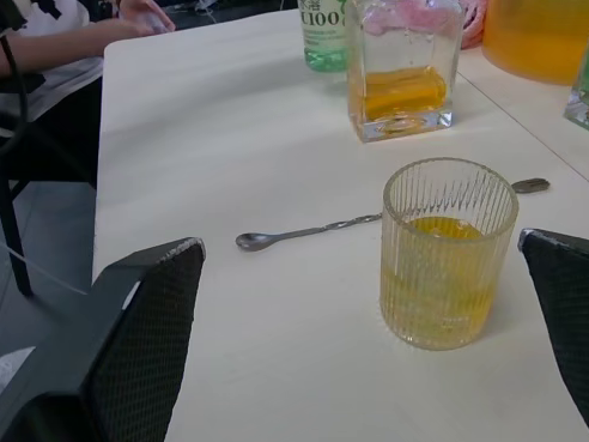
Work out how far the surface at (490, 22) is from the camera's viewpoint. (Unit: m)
The camera is 0.524 metres from the surface at (490, 22).

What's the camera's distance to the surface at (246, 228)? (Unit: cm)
Approximately 37.2 centimetres.

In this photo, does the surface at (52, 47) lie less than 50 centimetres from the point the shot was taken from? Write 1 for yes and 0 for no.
0

